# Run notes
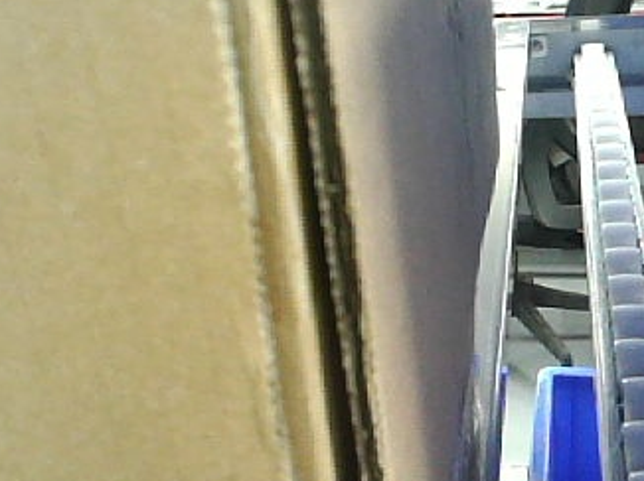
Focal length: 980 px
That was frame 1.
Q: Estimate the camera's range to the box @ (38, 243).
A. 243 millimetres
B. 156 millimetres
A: B
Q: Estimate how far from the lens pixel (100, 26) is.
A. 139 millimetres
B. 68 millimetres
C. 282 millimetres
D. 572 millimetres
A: A
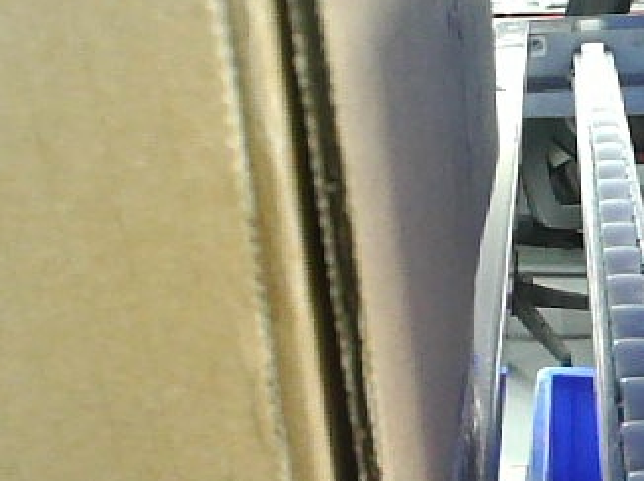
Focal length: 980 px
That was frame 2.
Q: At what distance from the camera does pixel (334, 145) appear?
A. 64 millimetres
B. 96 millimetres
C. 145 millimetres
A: C
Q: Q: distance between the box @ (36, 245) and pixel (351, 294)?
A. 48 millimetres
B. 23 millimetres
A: A
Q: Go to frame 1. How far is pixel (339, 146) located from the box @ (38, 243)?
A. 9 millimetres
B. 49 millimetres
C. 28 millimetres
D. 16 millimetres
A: B
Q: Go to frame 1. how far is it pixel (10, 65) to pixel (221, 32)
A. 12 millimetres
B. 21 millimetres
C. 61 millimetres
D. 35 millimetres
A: D
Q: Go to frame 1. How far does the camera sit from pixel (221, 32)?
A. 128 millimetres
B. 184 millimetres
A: A
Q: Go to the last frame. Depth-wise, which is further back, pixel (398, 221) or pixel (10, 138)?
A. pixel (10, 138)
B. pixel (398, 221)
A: B
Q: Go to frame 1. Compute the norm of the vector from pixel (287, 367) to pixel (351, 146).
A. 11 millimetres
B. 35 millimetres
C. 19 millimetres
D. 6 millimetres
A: B
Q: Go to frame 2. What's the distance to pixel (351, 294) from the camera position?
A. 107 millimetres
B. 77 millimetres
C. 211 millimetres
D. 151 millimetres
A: D
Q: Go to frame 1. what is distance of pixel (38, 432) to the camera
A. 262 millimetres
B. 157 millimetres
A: B
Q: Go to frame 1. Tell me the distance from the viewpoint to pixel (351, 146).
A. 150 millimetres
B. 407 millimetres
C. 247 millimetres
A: A
